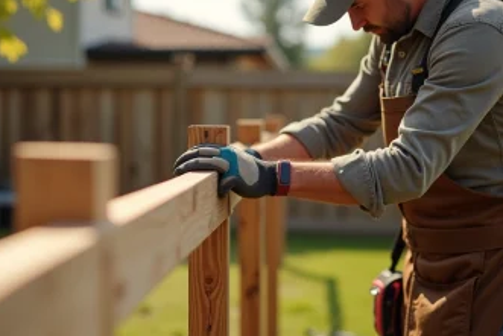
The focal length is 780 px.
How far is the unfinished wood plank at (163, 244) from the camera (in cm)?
135.0
